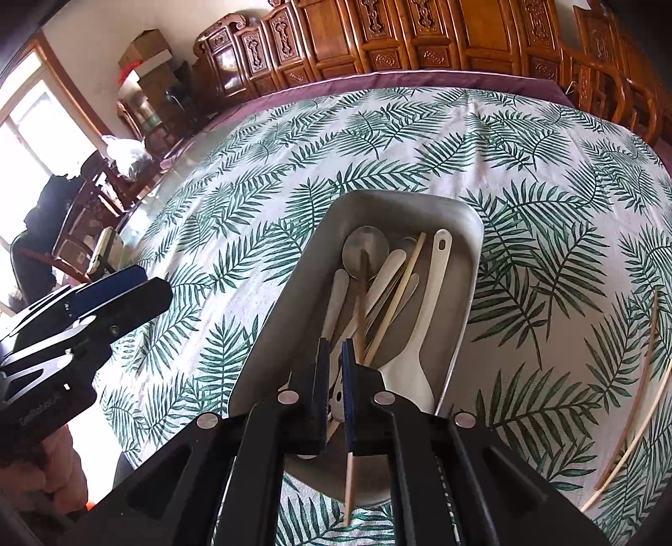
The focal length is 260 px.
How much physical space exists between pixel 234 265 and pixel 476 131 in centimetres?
37.3

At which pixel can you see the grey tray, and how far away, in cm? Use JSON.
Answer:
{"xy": [285, 319], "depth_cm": 18.1}

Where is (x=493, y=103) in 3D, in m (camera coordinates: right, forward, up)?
(0.282, 0.311, 0.320)

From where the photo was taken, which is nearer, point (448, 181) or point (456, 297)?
point (456, 297)

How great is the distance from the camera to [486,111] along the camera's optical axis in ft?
0.999

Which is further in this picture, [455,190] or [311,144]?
[311,144]

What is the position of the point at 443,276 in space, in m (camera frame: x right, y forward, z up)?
(0.087, 0.195, 0.005)

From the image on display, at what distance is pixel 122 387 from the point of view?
0.261 m

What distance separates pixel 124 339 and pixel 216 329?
0.226 metres

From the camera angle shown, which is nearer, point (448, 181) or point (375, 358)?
point (375, 358)

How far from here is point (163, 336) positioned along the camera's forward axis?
0.278 meters

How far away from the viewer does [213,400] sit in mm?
211

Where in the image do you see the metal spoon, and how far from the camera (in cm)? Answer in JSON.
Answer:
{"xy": [367, 245], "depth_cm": 22.5}

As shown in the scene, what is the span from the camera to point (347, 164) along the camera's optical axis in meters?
0.319

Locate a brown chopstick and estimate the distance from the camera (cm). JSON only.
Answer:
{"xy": [360, 306], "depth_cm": 20.0}

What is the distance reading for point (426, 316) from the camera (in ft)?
0.604

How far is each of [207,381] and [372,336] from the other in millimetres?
170

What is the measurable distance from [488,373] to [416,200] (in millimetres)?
141

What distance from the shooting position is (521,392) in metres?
0.136

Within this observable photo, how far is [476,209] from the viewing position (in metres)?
0.222
